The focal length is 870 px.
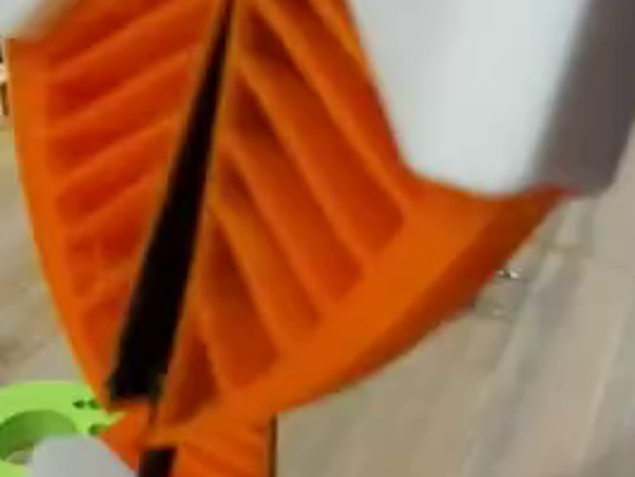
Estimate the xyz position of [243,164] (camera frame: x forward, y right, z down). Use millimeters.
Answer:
(124, -11, -10)

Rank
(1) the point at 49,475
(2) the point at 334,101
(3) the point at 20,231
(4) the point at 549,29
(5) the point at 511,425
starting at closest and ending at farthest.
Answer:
(4) the point at 549,29, (2) the point at 334,101, (1) the point at 49,475, (5) the point at 511,425, (3) the point at 20,231

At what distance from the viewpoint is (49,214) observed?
145 mm

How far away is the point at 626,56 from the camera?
9.9 cm

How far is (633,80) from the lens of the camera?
0.102 m

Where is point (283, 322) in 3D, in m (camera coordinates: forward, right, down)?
(0.122, -0.005, 0.012)

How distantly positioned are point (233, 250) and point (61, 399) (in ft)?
0.986

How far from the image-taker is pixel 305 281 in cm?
11.9

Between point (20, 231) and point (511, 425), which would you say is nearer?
point (511, 425)

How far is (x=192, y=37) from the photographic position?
0.132 meters

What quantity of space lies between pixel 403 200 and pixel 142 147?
48 millimetres

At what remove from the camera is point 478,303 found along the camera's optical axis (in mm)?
536

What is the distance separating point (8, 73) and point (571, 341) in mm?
417

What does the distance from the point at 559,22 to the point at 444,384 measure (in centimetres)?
38.7

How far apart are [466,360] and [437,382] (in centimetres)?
2.8

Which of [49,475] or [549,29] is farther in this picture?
[49,475]

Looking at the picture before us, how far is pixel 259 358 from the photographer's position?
12.7cm

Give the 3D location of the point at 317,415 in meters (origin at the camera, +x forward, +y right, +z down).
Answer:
(0.432, 0.000, 0.089)

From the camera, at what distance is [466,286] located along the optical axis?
4.45 inches

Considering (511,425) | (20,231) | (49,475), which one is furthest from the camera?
(20,231)

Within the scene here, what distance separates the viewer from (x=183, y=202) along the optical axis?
13.4 centimetres

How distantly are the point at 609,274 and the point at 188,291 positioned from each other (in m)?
0.492
